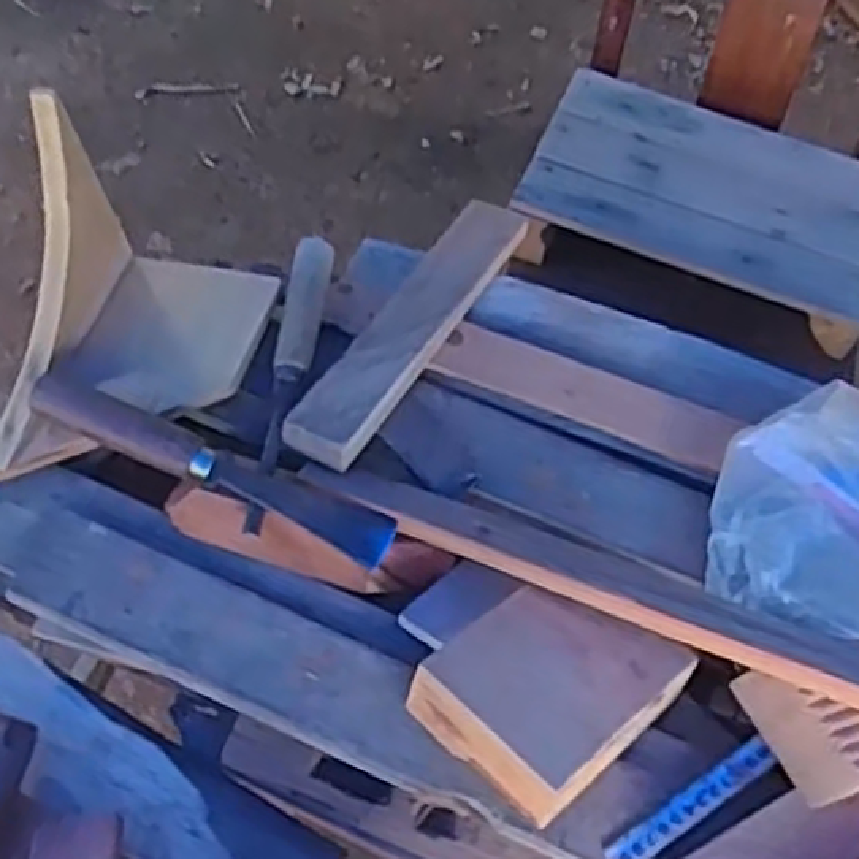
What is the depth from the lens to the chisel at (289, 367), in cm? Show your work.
Edges: (319, 236), (253, 533)
True size parallel to the image plane ≈ 21.4 cm
Apparent size = sqrt((319 - 253)^2 + (533 - 236)^2) = 304 px
Focal length ≈ 1090 px
Depth = focal length * true size / apparent size = 1090 * 21.4 / 304 = 76.7 cm
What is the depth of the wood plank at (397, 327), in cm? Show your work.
Edges: (505, 208), (306, 455)
True size parallel to the image plane ≈ 23.2 cm
Apparent size = sqrt((505 - 306)^2 + (455 - 208)^2) = 317 px
Depth = focal length * true size / apparent size = 1090 * 23.2 / 317 = 79.8 cm
